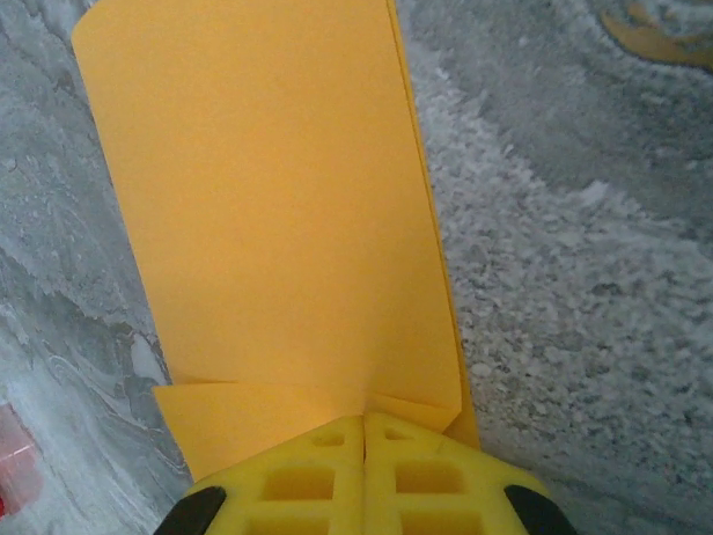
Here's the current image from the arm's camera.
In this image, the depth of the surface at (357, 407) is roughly 94 mm.
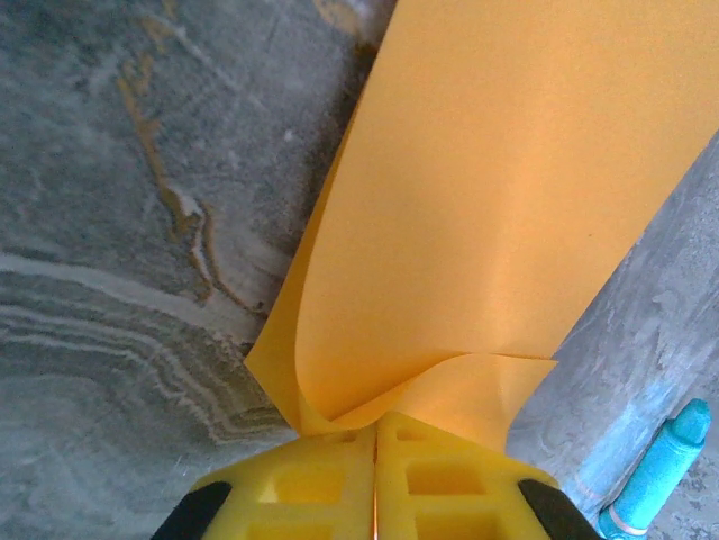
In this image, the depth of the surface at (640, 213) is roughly 115 mm.
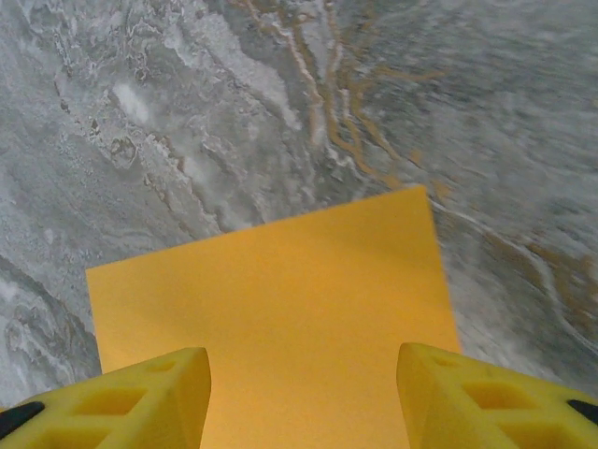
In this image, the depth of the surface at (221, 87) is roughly 152 mm.
